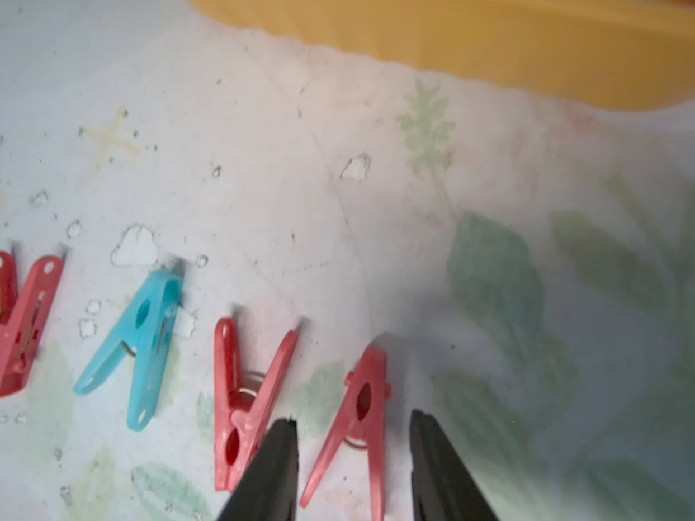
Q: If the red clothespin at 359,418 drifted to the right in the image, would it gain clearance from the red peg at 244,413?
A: Yes.
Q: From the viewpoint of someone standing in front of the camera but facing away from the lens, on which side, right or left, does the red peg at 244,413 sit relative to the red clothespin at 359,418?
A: Left.
